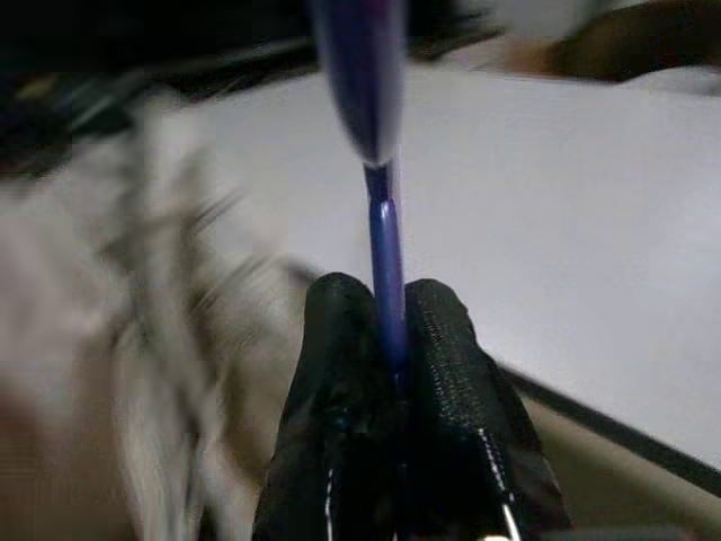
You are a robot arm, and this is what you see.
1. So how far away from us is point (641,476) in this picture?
19.9 cm
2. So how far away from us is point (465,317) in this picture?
7.9 cm
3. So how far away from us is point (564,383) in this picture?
23.6 cm
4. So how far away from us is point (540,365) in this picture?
24.6 cm
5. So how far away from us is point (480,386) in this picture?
6.3 cm
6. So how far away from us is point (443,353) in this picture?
6.8 cm
